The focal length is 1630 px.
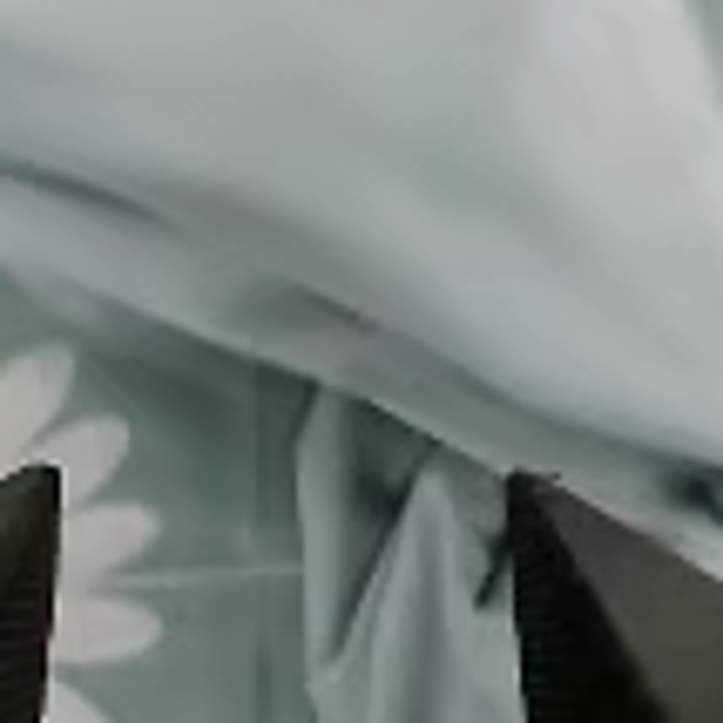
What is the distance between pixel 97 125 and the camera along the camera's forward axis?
0.319 m

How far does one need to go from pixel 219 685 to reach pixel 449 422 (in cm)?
7.5

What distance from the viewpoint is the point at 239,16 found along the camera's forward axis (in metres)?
0.333

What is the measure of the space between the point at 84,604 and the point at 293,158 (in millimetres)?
100

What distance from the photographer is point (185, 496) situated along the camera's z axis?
0.329 metres

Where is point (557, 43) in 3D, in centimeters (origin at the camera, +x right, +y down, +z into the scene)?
(4.4, -7.1, 35.9)

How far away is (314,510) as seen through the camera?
13.48 inches

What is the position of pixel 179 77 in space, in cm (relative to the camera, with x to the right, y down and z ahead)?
(-3.7, -5.8, 32.7)

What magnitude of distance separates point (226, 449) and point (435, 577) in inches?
2.21

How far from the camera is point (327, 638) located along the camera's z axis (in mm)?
344

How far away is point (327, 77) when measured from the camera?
0.340 metres

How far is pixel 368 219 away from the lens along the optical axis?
0.341 m

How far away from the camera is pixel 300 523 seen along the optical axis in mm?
341

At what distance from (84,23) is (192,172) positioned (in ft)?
0.121

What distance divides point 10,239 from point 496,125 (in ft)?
0.357

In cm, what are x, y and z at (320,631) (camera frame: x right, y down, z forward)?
(-0.9, 5.7, 34.3)

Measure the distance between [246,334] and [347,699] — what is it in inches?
3.16

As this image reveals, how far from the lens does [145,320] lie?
0.324 m
